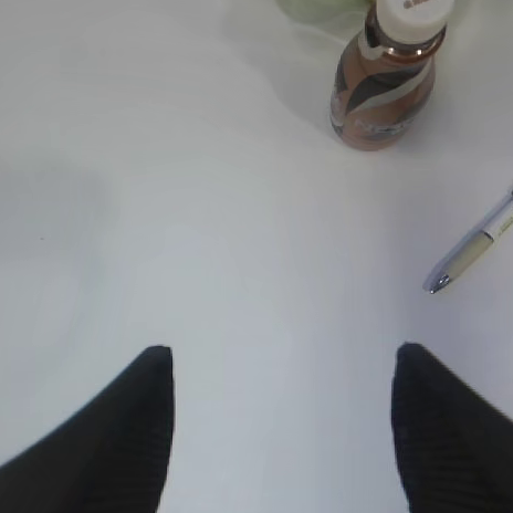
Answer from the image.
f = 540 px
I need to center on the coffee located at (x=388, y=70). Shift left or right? Right
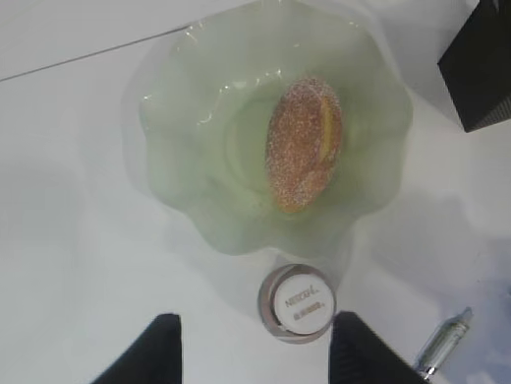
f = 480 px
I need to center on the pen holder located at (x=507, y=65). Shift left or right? Right
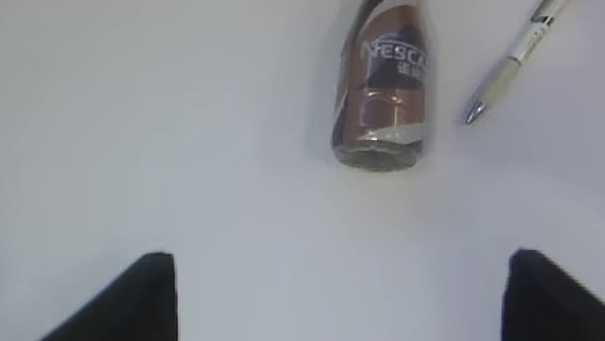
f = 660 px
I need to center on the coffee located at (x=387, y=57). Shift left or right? Right
